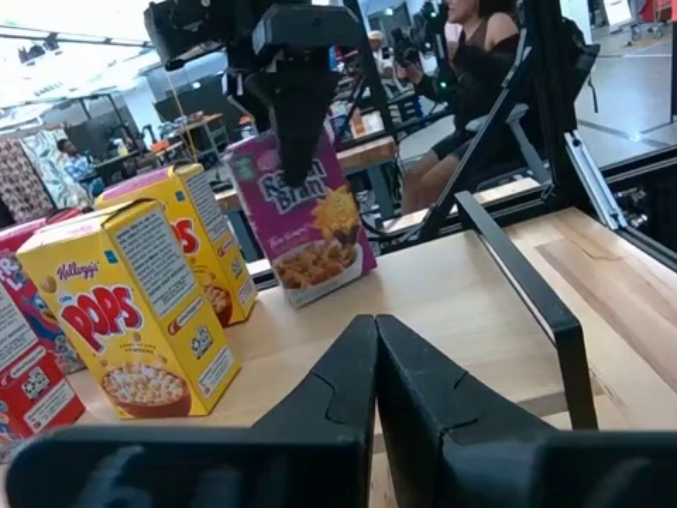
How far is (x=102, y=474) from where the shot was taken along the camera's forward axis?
0.035m

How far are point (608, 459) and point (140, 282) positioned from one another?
0.236 m

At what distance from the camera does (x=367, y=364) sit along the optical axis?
78mm

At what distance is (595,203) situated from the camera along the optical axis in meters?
0.631

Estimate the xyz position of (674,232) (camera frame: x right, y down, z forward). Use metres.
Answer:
(0.521, -0.034, 0.702)

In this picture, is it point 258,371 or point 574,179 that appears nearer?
point 258,371

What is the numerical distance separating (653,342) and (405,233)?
40.9 centimetres

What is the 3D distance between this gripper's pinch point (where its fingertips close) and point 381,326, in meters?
0.013

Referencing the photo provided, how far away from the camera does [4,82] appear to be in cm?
419.1

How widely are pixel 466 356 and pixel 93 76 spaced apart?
5246mm

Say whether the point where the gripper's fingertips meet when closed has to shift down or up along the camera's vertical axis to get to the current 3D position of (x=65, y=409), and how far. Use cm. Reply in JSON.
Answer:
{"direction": "down", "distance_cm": 8.4}

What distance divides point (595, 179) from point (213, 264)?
54.9cm

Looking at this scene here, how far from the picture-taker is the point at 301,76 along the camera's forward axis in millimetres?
288

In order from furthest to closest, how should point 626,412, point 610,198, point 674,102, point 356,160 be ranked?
point 674,102 > point 356,160 > point 610,198 > point 626,412

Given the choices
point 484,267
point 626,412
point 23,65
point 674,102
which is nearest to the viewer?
point 484,267

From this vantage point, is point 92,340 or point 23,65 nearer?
point 92,340

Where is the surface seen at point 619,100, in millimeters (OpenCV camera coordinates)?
(2321, -1263, 3755)

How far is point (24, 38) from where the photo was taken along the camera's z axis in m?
4.172

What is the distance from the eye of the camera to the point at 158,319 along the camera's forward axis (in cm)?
24.3

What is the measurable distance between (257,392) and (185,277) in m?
0.080

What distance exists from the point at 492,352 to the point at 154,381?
0.623 feet

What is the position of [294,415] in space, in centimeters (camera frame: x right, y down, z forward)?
(-0.6, 2.1, 6.0)

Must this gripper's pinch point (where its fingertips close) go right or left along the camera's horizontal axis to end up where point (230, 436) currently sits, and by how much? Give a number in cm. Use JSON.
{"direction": "left", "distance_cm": 1.8}

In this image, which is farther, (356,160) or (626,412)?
(356,160)

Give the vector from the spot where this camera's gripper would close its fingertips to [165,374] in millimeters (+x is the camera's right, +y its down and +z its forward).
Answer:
(-108, 48, 148)

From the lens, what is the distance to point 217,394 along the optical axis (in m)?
0.274

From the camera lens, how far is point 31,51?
4221 millimetres
